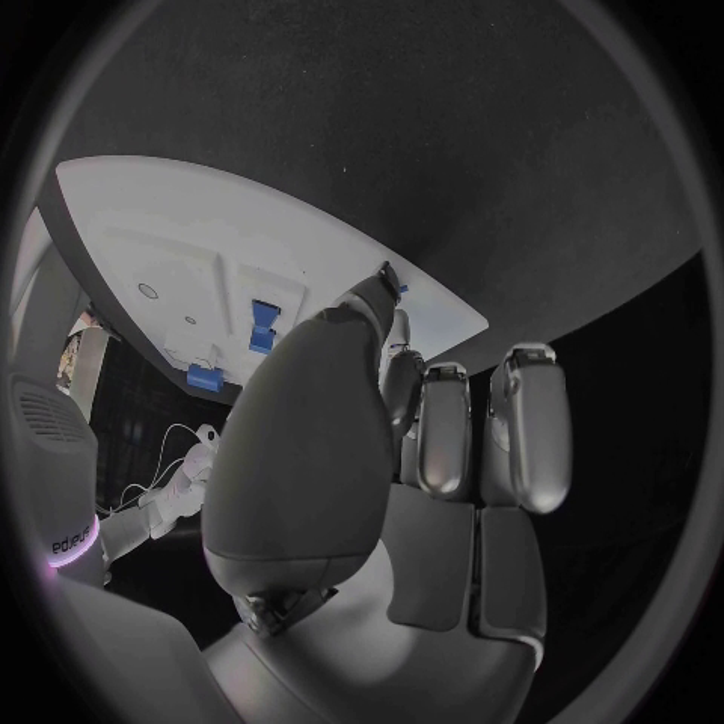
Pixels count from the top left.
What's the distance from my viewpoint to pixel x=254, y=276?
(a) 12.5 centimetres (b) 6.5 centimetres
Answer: (a)
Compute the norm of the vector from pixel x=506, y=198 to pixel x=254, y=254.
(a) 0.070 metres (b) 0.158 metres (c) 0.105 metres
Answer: (b)
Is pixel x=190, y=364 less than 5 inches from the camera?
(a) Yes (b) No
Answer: (b)
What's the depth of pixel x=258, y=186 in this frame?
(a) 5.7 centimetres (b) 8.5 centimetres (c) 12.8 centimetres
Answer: (b)
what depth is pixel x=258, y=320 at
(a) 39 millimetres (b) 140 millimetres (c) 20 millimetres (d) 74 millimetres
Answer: (b)
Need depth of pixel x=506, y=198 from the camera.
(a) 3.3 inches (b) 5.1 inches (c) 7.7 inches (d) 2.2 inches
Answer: (a)
